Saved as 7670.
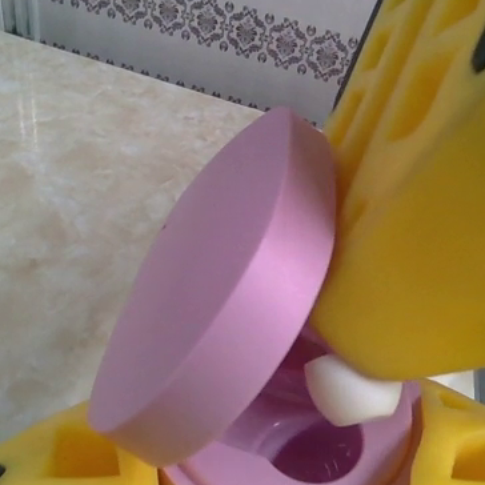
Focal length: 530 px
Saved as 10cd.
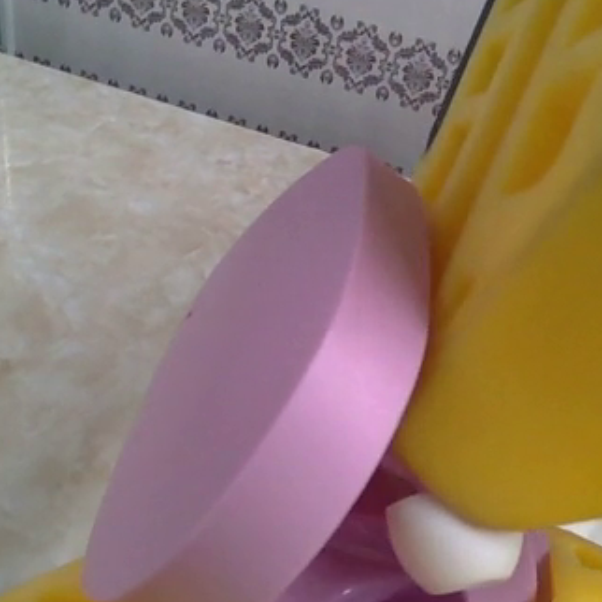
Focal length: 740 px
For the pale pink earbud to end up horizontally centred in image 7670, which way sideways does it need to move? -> left
